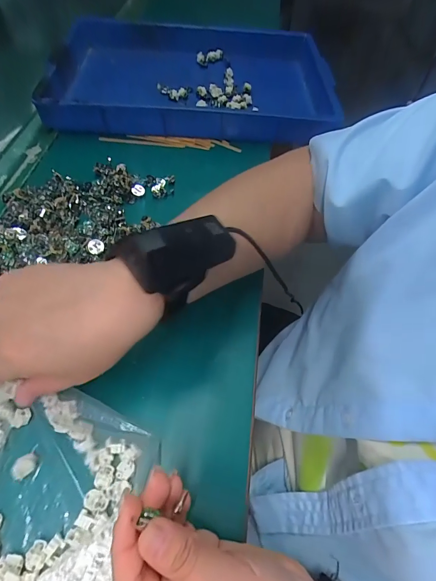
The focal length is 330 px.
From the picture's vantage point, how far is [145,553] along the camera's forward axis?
0.536 ft

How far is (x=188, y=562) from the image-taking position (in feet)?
0.54

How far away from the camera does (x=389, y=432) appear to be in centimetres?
20.8

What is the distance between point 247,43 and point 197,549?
0.71 m

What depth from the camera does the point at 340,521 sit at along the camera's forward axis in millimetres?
236

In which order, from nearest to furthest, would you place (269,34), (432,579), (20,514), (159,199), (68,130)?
(432,579)
(20,514)
(159,199)
(68,130)
(269,34)

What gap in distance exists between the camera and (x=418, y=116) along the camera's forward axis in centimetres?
24.6

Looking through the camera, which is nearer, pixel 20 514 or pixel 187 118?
pixel 20 514

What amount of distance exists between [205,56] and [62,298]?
56.8cm

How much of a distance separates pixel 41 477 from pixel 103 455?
0.162ft

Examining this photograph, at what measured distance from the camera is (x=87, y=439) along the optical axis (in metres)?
0.25

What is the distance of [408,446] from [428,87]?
2192mm

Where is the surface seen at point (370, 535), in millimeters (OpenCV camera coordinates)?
(91, 146, 199)

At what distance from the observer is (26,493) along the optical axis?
243 mm

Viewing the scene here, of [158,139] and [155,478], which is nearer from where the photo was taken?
[155,478]

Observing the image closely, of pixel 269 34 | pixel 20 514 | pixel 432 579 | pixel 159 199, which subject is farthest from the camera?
pixel 269 34

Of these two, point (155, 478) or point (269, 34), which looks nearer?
point (155, 478)

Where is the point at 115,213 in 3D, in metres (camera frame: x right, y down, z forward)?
(-0.117, -0.088, 0.380)

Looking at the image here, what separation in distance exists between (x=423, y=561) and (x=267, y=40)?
72.9 centimetres

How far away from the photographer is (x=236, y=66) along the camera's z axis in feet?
1.83

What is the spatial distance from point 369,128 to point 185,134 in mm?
273

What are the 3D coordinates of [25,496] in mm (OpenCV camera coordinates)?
(-139, 149, 242)

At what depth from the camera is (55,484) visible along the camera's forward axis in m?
0.25
